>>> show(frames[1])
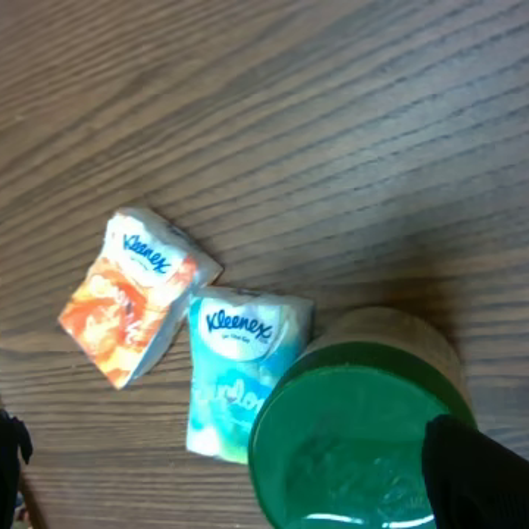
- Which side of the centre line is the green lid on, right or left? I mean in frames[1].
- right
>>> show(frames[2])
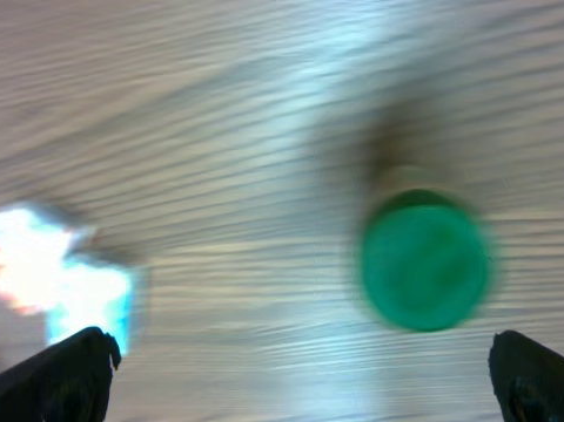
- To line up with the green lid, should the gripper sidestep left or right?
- right
